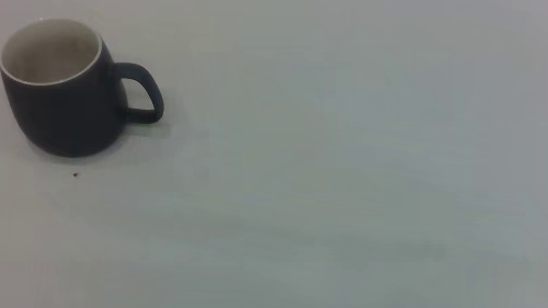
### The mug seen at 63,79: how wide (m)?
Roughly 0.095 m

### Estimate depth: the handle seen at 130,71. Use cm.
Roughly 54.7 cm

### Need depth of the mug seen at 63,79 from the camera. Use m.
Roughly 0.551 m

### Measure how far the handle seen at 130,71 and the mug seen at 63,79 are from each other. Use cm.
Roughly 5.7 cm

